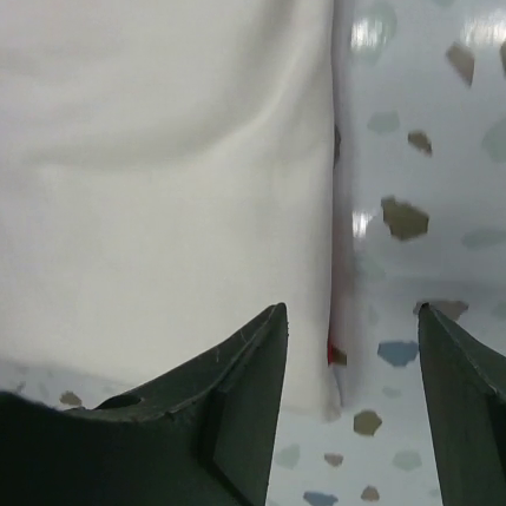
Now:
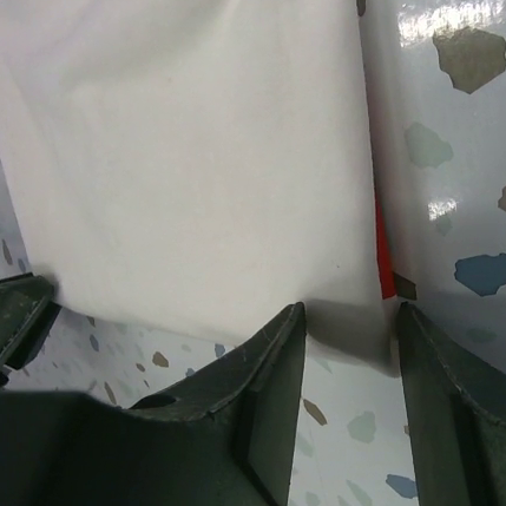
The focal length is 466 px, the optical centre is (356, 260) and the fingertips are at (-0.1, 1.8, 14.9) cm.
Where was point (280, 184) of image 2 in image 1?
[252, 280]
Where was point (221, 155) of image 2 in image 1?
[198, 248]
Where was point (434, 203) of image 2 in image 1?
[368, 304]
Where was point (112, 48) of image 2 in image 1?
[94, 144]
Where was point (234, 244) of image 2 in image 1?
[198, 317]
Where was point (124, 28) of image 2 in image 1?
[113, 134]
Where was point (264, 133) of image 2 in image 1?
[244, 241]
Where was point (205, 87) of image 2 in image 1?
[192, 196]
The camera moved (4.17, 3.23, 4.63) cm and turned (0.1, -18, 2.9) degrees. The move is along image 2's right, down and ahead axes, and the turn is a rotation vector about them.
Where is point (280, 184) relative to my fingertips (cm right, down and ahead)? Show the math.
Match in image 1: (252, 280)
Lens distortion: small
With the camera's turn undone = (252, 280) rotated by (-0.1, 18, -2.9) degrees = (401, 282)
Disparity in x = 401 - 280 = 121 px
Pixels from centre = 401 - 356 = 45 px
Depth = (focal length * move right - pixels from centre * move ahead) / disparity = (466 * 4.17 - 45 * 4.63) / 121 = (1943.22 - 208.35) / 121 = 1734.87 / 121 = 14.3 cm
Right of the camera = (x - centre x) * depth / focal length = (280 - 356) * 14.3 / 466 = -2.3 cm
Down from the camera = (y - centre y) * depth / focal length = (184 - 260) * 14.3 / 466 = -2.3 cm
From the fingertips = (right, down, depth) - fingertips = (-2.3, -2.3, 14.3) - (-0.1, 1.8, 14.9) = (-2.2, -4.1, -0.6) cm
Between the fingers? no
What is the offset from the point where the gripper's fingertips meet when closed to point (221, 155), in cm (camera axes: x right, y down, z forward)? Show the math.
Match in image 1: (198, 248)
Lens distortion: small
With the camera's turn undone = (198, 248) rotated by (-0.1, 18, -2.9) degrees = (350, 253)
Disparity in x = 350 - 221 = 129 px
Pixels from centre = 350 - 356 = -6 px
Depth = (focal length * move right - pixels from centre * move ahead) / disparity = (466 * 4.17 - (-6) * 4.63) / 129 = (1943.22 - (-27.78)) / 129 = 1971 / 129 = 15.3 cm
Right of the camera = (x - centre x) * depth / focal length = (221 - 356) * 15.3 / 466 = -4.4 cm
Down from the camera = (y - centre y) * depth / focal length = (155 - 260) * 15.3 / 466 = -3.4 cm
From the fingertips = (right, down, depth) - fingertips = (-4.4, -3.4, 15.3) - (-0.1, 1.8, 14.9) = (-4.3, -5.2, 0.4) cm
Between the fingers? no
